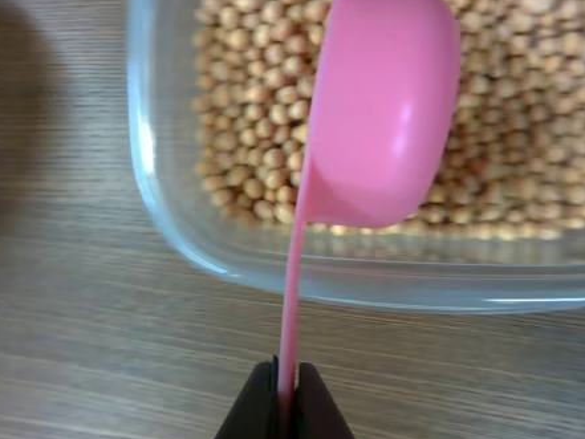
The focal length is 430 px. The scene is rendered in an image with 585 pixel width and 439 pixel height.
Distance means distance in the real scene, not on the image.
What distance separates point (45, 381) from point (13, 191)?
10.0 cm

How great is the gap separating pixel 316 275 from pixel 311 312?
8.0 centimetres

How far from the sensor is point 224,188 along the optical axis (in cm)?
15.1

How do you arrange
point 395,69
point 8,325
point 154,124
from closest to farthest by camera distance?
1. point 395,69
2. point 154,124
3. point 8,325

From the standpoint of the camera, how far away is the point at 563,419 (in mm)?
178

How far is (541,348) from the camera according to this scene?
17.7 centimetres

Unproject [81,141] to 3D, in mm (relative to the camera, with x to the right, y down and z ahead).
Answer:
(-102, -38, 206)

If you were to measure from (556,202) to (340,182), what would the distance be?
0.086 metres

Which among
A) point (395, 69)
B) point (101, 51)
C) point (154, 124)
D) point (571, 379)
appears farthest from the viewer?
point (101, 51)

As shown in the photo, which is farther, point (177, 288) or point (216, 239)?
point (177, 288)

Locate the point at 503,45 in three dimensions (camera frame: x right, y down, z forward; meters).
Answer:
(0.069, -0.056, 0.141)

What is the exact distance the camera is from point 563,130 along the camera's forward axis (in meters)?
0.140

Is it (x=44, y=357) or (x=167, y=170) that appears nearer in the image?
(x=167, y=170)

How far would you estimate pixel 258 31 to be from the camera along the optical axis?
0.476ft

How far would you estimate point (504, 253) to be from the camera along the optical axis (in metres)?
0.145

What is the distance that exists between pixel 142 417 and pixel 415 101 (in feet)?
0.656

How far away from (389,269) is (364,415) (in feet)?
0.352

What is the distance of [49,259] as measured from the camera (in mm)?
215

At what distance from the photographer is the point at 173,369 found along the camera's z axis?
208mm

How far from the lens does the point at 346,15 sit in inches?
3.96

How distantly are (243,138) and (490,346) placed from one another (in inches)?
5.23

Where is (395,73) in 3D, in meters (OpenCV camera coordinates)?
(0.023, -0.033, 0.097)

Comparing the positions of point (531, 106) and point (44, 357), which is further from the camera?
point (44, 357)
